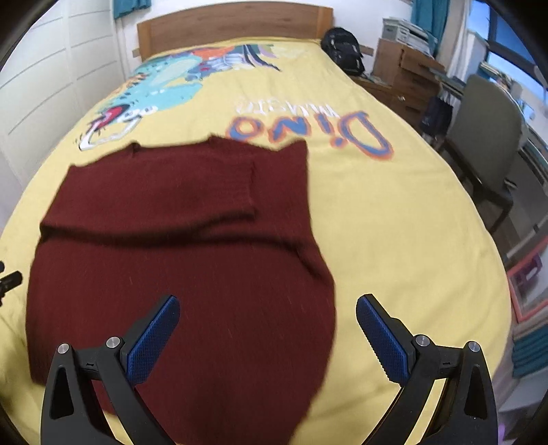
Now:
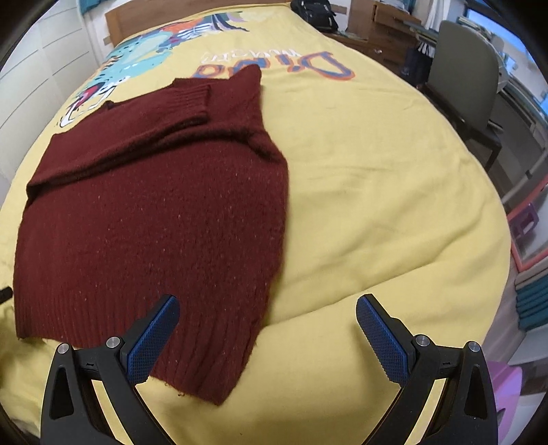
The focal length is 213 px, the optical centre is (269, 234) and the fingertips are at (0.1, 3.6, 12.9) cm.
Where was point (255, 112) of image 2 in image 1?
[305, 214]
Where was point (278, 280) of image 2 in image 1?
[318, 394]
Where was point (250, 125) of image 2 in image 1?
[301, 234]
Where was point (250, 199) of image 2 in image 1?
[301, 333]
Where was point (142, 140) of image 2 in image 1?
[181, 228]
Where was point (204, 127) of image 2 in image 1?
[251, 227]
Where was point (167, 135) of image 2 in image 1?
[210, 228]
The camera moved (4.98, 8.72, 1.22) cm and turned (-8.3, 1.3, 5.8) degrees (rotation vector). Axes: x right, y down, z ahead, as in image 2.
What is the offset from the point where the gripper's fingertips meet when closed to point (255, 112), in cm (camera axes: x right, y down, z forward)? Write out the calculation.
Match in image 1: (305, 214)
Lens distortion: too large to triangulate
Depth: about 23.4 cm
Right of the camera: about -1.8 cm
Down from the camera: about -15.4 cm
Offset = (right, down, depth) - fingertips = (-1.8, -15.4, 23.4) - (0.1, 3.6, 12.9) = (-1.9, -19.0, 10.5) cm
Between the fingers? no
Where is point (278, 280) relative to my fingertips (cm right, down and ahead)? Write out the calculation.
Match in image 1: (318, 394)
Lens distortion: too large to triangulate
Depth: about 16.5 cm
Right of the camera = (x - centre x) * depth / focal length = (278 - 269) * 16.5 / 213 = 0.7 cm
Down from the camera = (y - centre y) * depth / focal length = (280 - 234) * 16.5 / 213 = 3.6 cm
Offset = (right, down, depth) - fingertips = (0.7, 3.6, 16.5) - (0.1, 3.6, 12.9) = (0.6, 0.0, 3.6) cm
Between the fingers? no
